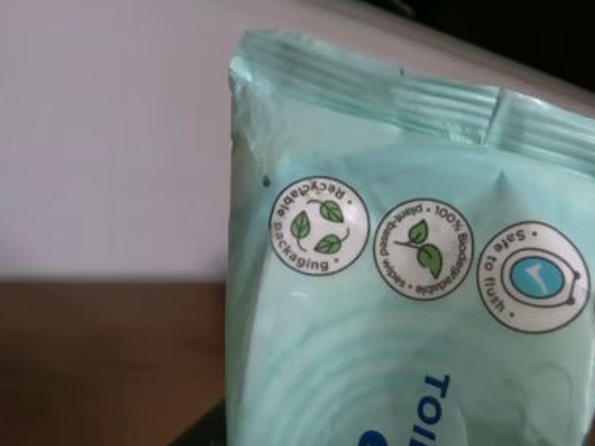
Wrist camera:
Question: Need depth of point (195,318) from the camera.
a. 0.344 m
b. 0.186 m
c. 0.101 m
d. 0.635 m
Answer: d

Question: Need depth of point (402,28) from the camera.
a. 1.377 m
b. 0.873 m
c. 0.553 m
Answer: c

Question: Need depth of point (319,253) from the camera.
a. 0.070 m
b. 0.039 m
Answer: a

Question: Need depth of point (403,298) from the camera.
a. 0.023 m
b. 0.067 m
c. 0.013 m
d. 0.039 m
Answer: b

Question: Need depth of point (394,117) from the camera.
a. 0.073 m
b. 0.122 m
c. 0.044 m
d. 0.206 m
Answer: a

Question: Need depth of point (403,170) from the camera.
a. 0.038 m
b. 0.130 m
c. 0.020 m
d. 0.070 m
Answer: d

